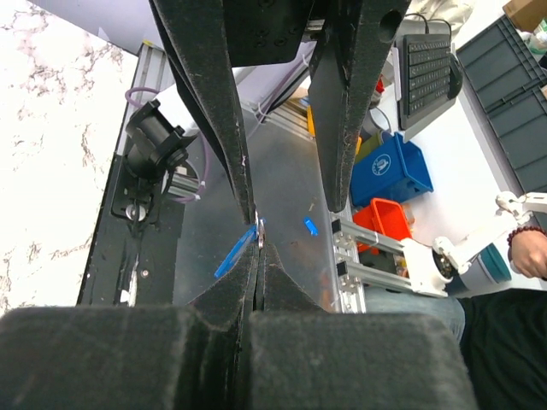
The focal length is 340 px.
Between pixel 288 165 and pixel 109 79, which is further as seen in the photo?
pixel 288 165

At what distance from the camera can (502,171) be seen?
199.2cm

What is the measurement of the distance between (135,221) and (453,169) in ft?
7.514

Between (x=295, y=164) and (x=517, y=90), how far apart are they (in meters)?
1.919

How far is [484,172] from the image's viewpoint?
210.9cm

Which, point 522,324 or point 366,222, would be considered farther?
point 366,222

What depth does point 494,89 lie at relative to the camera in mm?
2110

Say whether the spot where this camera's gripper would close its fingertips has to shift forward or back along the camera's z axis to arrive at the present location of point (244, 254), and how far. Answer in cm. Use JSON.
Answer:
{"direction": "back", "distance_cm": 2.3}

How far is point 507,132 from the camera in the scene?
6.502ft

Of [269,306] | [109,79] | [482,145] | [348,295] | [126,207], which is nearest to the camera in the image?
[269,306]

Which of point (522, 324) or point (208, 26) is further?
point (522, 324)

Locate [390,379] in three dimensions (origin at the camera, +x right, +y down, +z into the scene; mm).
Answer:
(10, 15, 29)

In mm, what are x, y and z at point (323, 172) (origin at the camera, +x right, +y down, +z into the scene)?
(23, -18, 164)

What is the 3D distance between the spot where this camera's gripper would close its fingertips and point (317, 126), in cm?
6.7

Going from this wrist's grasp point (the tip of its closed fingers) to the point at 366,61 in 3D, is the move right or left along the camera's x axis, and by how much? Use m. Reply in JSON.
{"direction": "right", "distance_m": 0.038}

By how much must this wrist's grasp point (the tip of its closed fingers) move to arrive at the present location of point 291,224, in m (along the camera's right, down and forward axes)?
(0.040, 0.015, 0.593)

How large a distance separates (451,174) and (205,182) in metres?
2.128

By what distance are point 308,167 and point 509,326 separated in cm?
67.9

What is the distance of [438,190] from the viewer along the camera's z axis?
233.1 centimetres

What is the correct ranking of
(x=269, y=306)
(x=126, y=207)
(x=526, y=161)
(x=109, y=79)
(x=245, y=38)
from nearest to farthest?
(x=269, y=306) < (x=245, y=38) < (x=126, y=207) < (x=109, y=79) < (x=526, y=161)

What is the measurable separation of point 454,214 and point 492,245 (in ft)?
1.394

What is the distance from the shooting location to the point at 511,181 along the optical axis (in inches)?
76.07

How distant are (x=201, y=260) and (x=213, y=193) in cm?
14.1

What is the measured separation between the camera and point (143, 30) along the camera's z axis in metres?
0.672

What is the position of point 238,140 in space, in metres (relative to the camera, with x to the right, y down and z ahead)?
(-0.014, -0.025, 0.124)

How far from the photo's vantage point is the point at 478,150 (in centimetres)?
217.2

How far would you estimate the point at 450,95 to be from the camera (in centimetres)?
79.3
